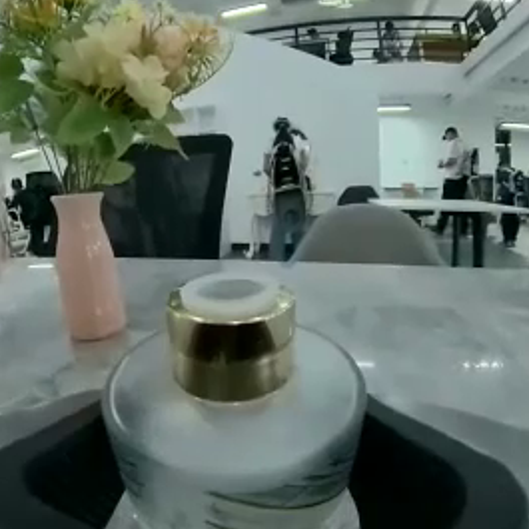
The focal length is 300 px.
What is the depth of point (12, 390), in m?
0.174
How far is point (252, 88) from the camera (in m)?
3.090
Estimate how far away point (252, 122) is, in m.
3.153
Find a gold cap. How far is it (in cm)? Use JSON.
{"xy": [230, 328], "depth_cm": 6.2}
